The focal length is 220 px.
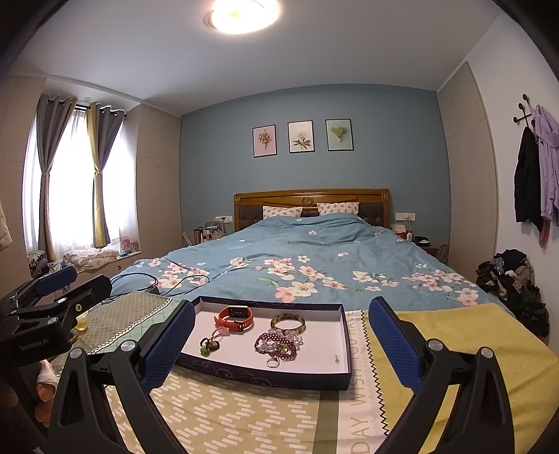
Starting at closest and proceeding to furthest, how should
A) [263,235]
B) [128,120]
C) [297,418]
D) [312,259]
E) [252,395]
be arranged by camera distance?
[297,418] → [252,395] → [312,259] → [263,235] → [128,120]

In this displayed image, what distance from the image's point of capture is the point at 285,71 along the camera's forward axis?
1807 mm

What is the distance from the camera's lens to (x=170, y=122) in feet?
8.078

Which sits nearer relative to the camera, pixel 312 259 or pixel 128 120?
pixel 312 259

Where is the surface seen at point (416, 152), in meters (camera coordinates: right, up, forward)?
(1.585, 1.046, 1.970)

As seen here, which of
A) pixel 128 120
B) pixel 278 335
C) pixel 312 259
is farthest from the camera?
pixel 128 120

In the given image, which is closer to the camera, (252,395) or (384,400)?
(384,400)

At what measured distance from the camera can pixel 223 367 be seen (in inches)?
9.05

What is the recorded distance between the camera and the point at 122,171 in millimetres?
2076

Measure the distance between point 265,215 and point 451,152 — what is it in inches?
93.75

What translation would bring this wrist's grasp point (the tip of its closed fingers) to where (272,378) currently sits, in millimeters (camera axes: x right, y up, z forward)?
(-11, -126, 90)

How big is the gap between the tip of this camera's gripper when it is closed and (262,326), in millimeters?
270

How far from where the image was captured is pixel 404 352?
2.74 inches

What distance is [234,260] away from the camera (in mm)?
1062

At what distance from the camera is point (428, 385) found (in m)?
0.044

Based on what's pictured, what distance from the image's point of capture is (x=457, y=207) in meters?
1.792

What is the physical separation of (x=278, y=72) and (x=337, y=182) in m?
1.456

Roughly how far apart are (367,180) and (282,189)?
982 millimetres

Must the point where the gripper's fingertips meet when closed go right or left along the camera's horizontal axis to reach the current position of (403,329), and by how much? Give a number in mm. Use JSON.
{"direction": "right", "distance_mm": 52}

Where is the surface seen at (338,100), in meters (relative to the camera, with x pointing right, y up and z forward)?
(0.696, 1.697, 2.100)

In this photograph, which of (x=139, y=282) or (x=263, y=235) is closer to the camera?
(x=139, y=282)

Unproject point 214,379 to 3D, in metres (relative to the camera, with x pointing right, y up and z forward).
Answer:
(-0.088, -0.183, 0.234)

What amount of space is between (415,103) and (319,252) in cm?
235.0

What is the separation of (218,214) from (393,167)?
88.91 inches

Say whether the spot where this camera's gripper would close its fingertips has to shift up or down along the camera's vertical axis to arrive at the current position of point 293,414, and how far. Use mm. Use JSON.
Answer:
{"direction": "down", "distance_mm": 152}

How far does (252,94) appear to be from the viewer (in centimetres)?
233.6

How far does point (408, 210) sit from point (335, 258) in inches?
63.77
